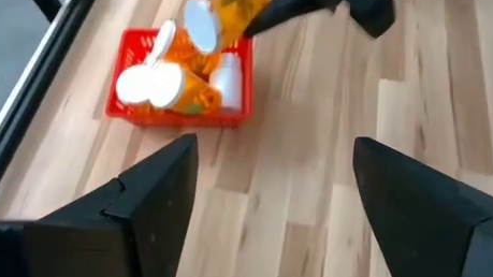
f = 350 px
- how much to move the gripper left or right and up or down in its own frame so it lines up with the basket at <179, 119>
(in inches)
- left by 3.5 inches, down by 4.1 inches
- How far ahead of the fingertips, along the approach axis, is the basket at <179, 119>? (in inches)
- 10.2 inches
